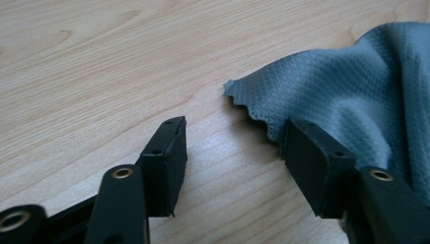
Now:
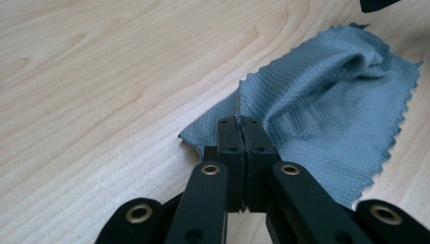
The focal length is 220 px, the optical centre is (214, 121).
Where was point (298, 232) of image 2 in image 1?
on the gripper
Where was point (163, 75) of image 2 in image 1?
[224, 75]
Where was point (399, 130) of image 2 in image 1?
out of view
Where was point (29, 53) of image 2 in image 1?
[74, 25]
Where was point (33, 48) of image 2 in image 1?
[79, 20]
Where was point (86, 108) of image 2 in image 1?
[122, 102]
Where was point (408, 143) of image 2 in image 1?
out of view
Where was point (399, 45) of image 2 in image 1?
out of view
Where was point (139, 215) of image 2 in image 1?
on the gripper
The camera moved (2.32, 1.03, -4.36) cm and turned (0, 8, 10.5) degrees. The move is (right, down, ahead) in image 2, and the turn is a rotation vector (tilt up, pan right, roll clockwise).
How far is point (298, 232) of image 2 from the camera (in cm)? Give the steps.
Match in image 1: it moves with the camera, so can't triangulate
Depth ~ 5.4 cm
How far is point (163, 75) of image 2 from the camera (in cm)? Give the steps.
Match in image 1: (224, 75)
Lens distortion: small
Corrected for the turn = (224, 75) rotated by (0, -8, -10.5) degrees = (185, 76)
Disparity in x = 185 - 163 = 22 px
Pixels from centre = 185 - 214 = -29 px
Depth = (focal length * move right - pixels from centre * move ahead) / disparity = (220 * 2.32 - (-29) * (-4.36)) / 22 = (510.4 - 126.44) / 22 = 383.96 / 22 = 17.5 cm
